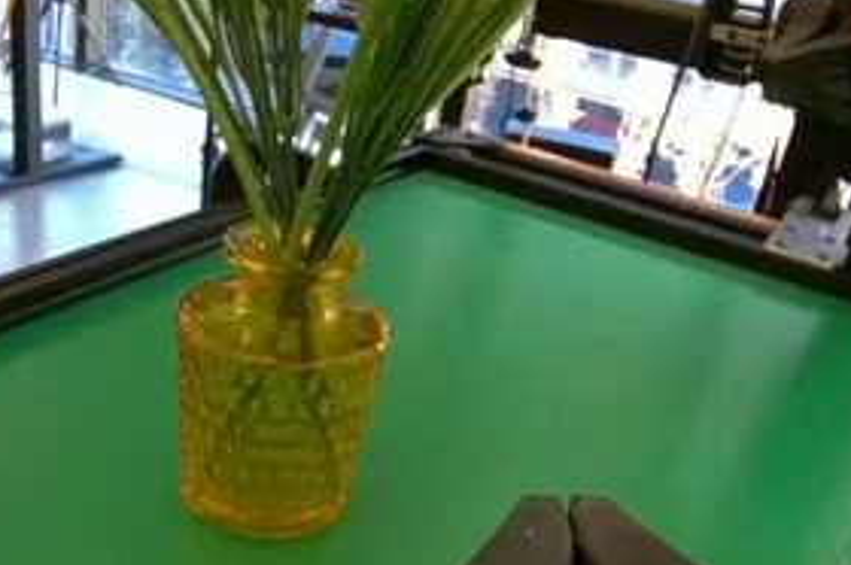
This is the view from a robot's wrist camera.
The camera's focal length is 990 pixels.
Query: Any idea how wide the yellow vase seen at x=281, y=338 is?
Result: I'd say 6.4 centimeters.
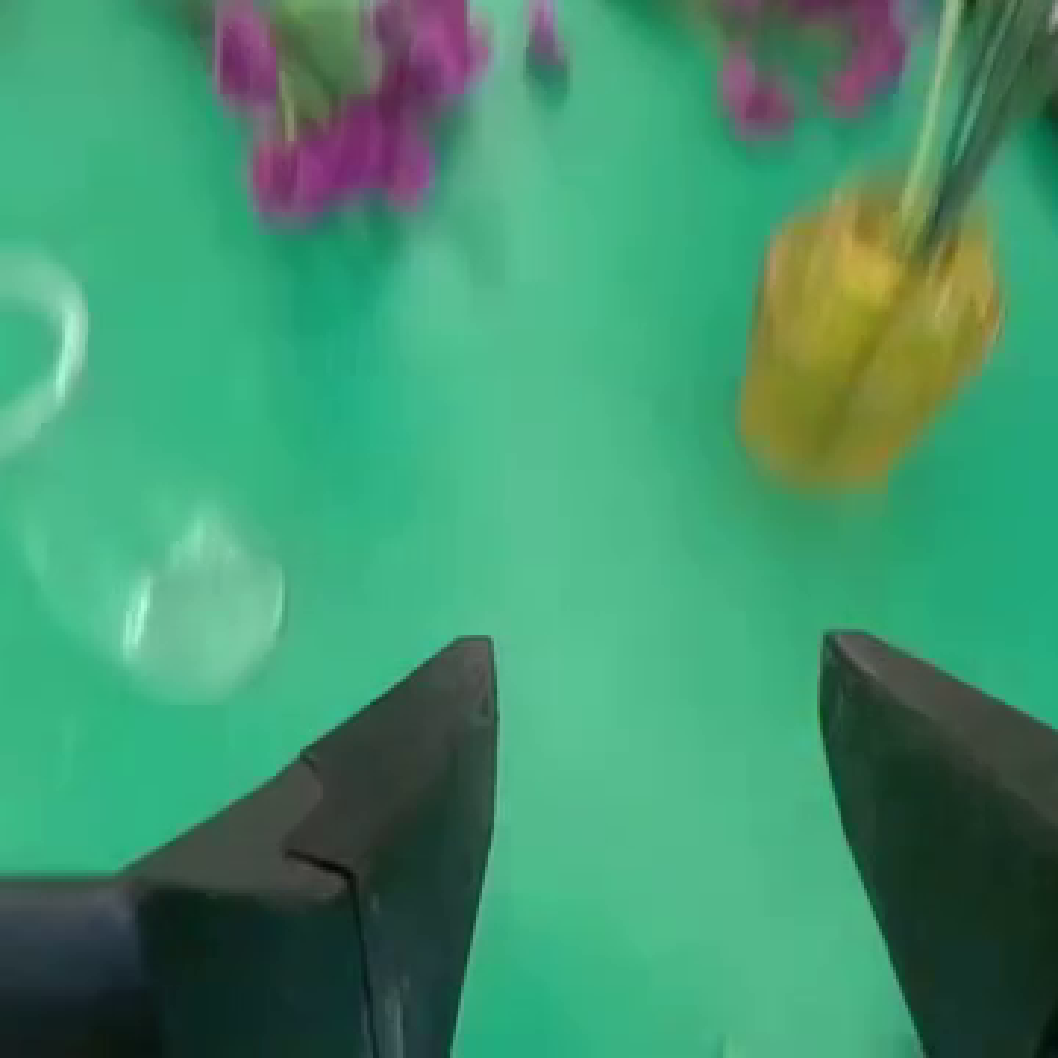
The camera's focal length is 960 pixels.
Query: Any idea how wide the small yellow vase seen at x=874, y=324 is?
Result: I'd say 6.8 centimeters.
